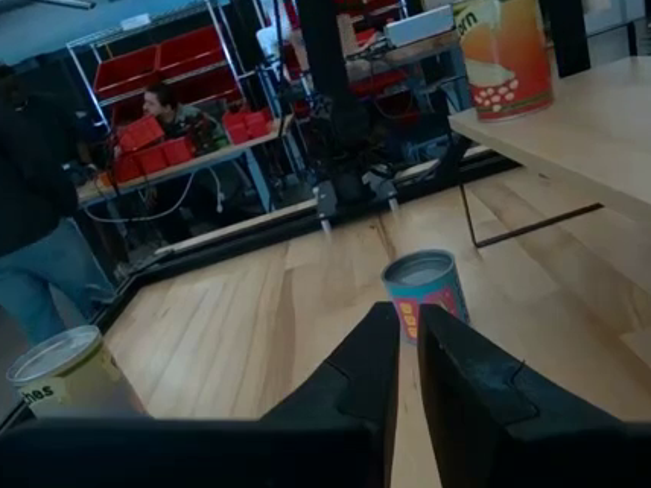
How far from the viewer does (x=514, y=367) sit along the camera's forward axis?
0.236 feet

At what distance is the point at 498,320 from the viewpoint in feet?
1.343

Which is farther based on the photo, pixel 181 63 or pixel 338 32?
pixel 181 63

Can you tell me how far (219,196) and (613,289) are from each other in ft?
9.480

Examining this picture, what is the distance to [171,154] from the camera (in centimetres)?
282.0

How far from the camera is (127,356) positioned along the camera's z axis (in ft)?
1.947

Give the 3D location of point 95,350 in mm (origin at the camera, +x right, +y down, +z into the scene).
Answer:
(-178, 83, 400)

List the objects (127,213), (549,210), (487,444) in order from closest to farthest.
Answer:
(487,444), (549,210), (127,213)

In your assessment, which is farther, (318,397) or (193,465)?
(318,397)

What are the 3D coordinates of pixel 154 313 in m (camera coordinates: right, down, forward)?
(-0.231, 0.096, 0.694)

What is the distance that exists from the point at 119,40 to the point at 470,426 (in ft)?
15.541

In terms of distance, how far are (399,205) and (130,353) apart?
0.429m

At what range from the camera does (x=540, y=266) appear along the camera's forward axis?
1.524 ft

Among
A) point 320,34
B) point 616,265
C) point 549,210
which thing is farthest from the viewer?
point 320,34

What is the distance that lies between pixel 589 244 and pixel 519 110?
163 mm

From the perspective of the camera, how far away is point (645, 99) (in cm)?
33.5

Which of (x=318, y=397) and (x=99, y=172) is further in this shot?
(x=99, y=172)

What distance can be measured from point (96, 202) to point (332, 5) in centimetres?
294.8

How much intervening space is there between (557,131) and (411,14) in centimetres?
358.7

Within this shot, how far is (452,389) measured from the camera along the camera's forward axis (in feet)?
0.258

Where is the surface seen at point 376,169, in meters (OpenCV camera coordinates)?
(0.083, -0.119, 0.786)

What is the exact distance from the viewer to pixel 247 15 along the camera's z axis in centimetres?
363.3

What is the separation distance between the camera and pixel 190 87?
3657 millimetres
